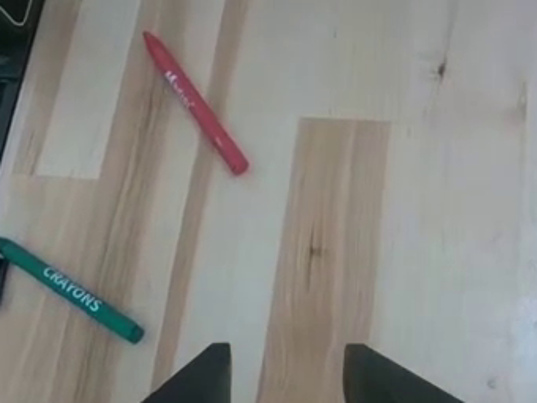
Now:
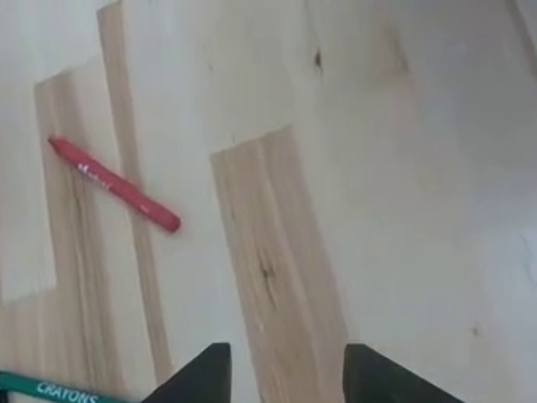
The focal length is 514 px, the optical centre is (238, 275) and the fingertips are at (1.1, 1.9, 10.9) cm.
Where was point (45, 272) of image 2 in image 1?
[90, 160]
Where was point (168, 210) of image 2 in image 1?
[240, 152]
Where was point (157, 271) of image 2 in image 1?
[206, 204]
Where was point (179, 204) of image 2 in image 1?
[253, 151]
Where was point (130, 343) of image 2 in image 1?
[152, 263]
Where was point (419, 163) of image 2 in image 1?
[499, 206]
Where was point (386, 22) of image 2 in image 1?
[520, 61]
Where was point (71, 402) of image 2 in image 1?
[74, 298]
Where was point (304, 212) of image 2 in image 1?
[371, 208]
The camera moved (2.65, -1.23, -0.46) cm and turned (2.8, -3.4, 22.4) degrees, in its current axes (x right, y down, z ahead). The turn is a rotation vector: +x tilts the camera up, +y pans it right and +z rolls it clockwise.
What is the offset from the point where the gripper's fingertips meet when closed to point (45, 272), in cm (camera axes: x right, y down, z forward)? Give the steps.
Same point in image 1: (90, 160)
Lens distortion: small
With the camera's turn undone = (90, 160) rotated by (-2.8, 3.4, -22.4) degrees = (96, 245)
Disparity in x = 96 − 45 = 51 px
Pixels from centre = 96 − 238 = -142 px
Depth = (focal length × move right − pixels from centre × move ahead) / disparity = (514 × 2.65 − (-142) × (-0.46)) / 51 = (1362.1 − 65.32) / 51 = 1296.78 / 51 = 25.4 cm
Right of the camera = (x − centre x) × depth / focal length = (45 − 238) × 25.4 / 514 = -9.5 cm
Down from the camera = (y − centre y) × depth / focal length = (272 − 275) × 25.4 / 514 = -0.1 cm
From the fingertips = (right, down, depth) − fingertips = (-9.5, -0.1, 25.4) − (1.1, 1.9, 10.9) = (-10.6, -2.0, 14.5) cm
Between the fingers? no
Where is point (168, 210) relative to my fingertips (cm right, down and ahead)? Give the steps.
Same point in image 1: (240, 152)
Lens distortion: small
With the camera's turn undone = (240, 152) rotated by (-2.8, 3.4, -22.4) degrees = (228, 180)
Disparity in x = 228 − 168 = 60 px
Pixels from centre = 228 − 238 = -10 px
Depth = (focal length × move right − pixels from centre × move ahead) / disparity = (514 × 2.65 − (-10) × (-0.46)) / 60 = (1362.1 − 4.6) / 60 = 1357.5 / 60 = 22.6 cm
Right of the camera = (x − centre x) × depth / focal length = (168 − 238) × 22.6 / 514 = -3.1 cm
Down from the camera = (y − centre y) × depth / focal length = (210 − 275) × 22.6 / 514 = -2.9 cm
From the fingertips = (right, down, depth) − fingertips = (-3.1, -2.9, 22.6) − (1.1, 1.9, 10.9) = (-4.2, -4.8, 11.7) cm
Between the fingers? no
